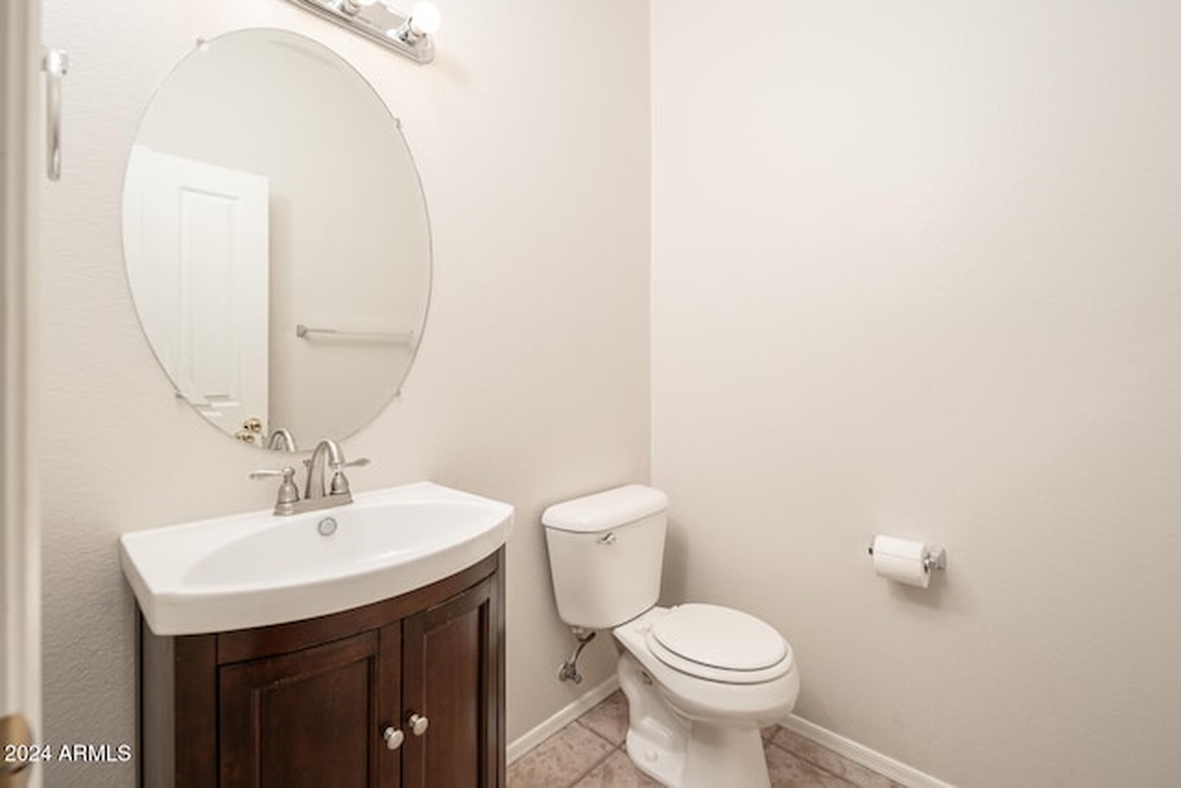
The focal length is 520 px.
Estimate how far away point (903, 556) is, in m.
1.395
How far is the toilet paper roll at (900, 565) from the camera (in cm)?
138.5
